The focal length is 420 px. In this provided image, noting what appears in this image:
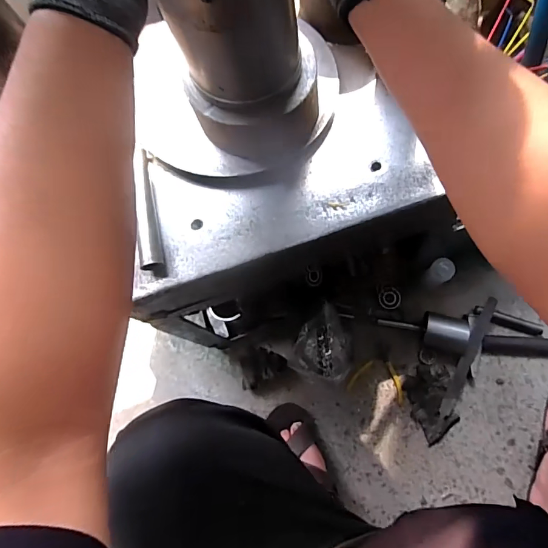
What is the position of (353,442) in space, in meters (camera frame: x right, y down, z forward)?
(0.161, 0.323, 0.843)

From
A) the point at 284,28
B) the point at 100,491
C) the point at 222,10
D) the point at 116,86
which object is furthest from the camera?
the point at 284,28

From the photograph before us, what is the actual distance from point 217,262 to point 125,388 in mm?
523

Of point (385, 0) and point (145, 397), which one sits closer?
point (385, 0)

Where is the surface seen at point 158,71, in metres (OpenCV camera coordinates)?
(-0.151, -0.275, 0.576)

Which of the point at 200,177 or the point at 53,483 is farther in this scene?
the point at 200,177

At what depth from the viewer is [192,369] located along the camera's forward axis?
92.4 cm

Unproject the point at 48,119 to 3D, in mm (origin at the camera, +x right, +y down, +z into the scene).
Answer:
(-124, -88, 253)

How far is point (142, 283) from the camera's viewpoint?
0.506 metres

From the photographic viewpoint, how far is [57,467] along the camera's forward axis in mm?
231

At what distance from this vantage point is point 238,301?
0.785 meters

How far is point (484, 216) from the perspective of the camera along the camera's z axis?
0.246 m

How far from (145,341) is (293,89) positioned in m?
0.658

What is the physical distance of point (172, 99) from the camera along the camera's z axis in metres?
0.576

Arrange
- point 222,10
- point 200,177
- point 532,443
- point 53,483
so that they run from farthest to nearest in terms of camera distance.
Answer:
1. point 532,443
2. point 200,177
3. point 222,10
4. point 53,483

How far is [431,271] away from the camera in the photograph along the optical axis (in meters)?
0.804

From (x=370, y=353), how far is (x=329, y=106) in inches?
21.64

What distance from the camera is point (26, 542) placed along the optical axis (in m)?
0.201

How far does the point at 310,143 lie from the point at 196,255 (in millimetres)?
190

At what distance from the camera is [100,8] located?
266 millimetres

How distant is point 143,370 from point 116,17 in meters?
0.757

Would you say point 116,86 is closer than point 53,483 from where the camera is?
No

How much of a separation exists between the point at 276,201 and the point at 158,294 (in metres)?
0.169
